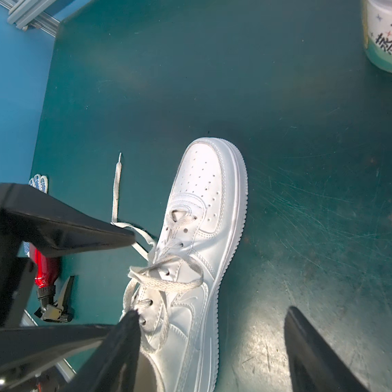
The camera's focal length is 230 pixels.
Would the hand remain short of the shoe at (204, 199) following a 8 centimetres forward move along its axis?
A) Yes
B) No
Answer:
A
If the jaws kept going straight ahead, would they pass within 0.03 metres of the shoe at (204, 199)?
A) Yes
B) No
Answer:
A
